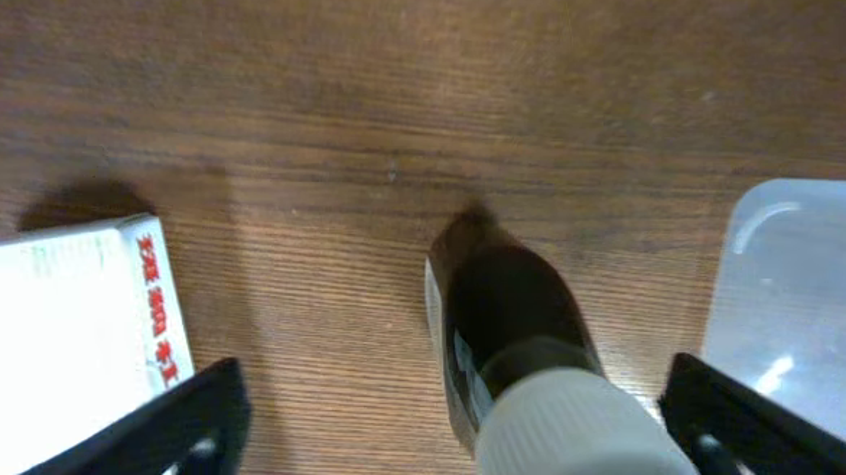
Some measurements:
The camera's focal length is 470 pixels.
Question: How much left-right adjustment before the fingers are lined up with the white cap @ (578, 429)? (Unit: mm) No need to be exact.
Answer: Estimate: 16 millimeters to the right.

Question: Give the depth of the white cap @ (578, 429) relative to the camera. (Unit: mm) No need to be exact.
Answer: 61 millimeters from the camera.

